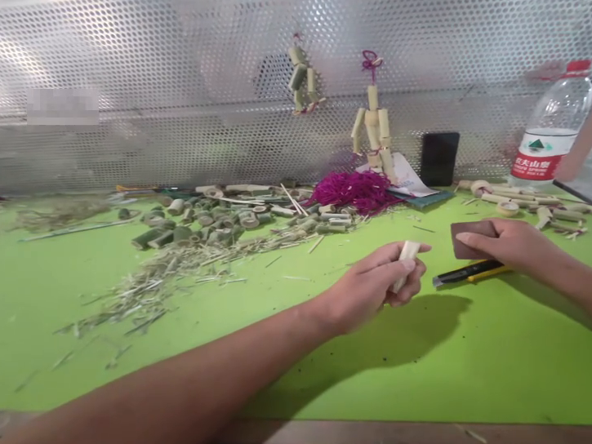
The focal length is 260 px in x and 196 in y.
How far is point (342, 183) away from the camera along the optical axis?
526 mm

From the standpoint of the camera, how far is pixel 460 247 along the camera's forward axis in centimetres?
32.3

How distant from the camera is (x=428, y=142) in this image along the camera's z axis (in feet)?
1.750

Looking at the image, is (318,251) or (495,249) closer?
(495,249)

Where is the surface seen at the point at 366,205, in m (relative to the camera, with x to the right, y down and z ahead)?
(0.146, -0.046, 0.514)

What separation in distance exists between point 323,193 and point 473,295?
37.2cm

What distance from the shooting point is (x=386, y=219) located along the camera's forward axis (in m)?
0.500

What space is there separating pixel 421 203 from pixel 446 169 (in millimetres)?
169

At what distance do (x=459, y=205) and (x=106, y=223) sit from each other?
825 millimetres

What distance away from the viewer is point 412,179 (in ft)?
1.967

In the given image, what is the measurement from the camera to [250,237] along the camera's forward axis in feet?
1.749

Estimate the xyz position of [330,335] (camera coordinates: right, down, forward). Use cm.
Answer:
(3.4, 14.1, 24.8)

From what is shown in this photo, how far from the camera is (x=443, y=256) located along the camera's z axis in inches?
14.85

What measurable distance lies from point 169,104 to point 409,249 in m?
1.433

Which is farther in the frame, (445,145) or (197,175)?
(197,175)

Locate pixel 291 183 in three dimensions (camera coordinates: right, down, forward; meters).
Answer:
(-0.009, -0.141, 0.719)

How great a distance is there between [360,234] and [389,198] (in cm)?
14.5

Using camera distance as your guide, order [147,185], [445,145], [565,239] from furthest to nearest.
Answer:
[147,185], [445,145], [565,239]

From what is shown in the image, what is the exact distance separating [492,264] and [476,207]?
23.2 cm

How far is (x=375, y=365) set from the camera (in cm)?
25.9

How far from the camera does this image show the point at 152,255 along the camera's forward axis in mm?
559

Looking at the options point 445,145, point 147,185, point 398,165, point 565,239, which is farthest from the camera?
point 147,185

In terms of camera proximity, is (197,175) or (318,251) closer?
(318,251)
